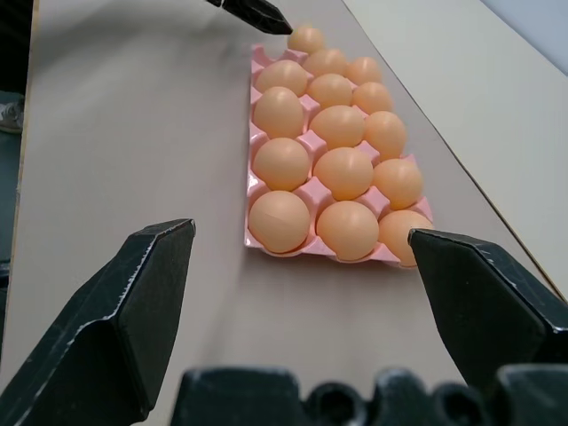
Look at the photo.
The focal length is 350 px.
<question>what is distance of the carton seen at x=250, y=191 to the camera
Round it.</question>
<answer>I'd estimate 0.23 meters.</answer>
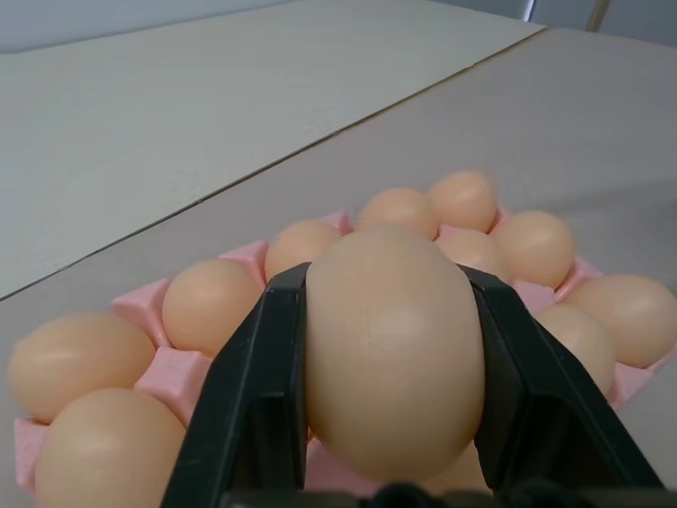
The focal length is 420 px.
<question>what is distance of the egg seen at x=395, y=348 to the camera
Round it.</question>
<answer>I'd estimate 0.07 meters.</answer>
